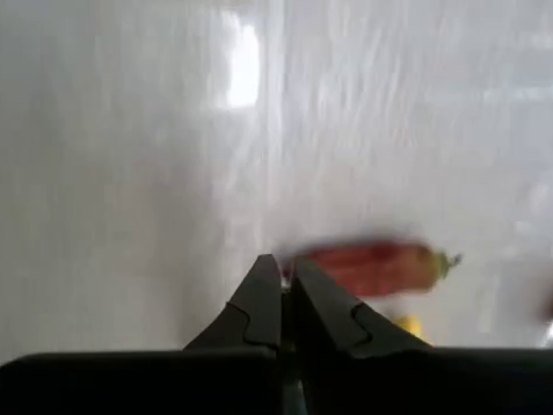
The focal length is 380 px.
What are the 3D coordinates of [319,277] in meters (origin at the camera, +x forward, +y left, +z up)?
(0.090, -0.010, -0.017)

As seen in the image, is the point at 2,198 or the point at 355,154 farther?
the point at 355,154

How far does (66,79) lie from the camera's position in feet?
0.664

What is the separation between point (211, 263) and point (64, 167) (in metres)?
0.113

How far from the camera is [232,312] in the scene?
71mm

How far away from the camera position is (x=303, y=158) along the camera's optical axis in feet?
0.866

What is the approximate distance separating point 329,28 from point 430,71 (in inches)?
3.34

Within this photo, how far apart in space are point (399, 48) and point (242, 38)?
4.36 inches

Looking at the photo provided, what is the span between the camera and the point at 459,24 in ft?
0.905

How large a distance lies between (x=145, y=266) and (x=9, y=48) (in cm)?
14.8

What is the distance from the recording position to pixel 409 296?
1.097 feet

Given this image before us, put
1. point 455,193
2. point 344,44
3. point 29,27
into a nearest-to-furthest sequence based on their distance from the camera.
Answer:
point 29,27
point 344,44
point 455,193

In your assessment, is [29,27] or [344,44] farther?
[344,44]

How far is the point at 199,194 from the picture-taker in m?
0.246

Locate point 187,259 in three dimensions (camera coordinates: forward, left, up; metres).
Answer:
(0.256, 0.062, -0.036)

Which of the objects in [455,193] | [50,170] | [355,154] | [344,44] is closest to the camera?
[50,170]

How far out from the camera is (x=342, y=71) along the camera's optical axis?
256 mm

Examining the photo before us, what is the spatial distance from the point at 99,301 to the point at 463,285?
308 millimetres

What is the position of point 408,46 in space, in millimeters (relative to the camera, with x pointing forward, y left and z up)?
(267, -90, 111)

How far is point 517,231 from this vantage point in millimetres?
355

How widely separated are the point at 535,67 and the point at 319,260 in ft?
0.748

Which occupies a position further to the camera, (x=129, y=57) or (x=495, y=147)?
(x=495, y=147)

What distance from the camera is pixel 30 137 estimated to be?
0.668 feet
